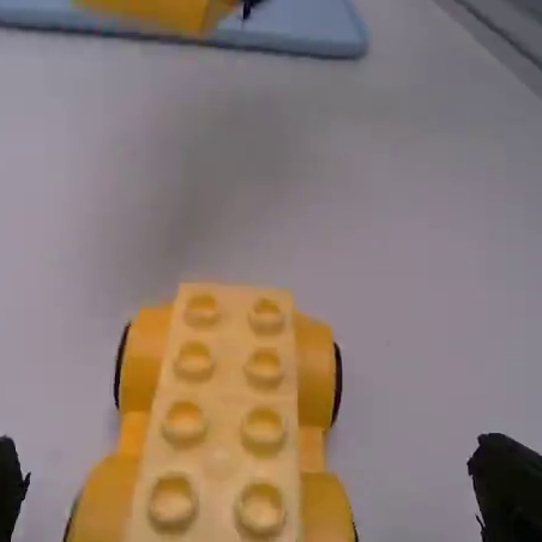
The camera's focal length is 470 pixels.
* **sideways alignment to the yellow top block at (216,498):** 0.6 centimetres to the left
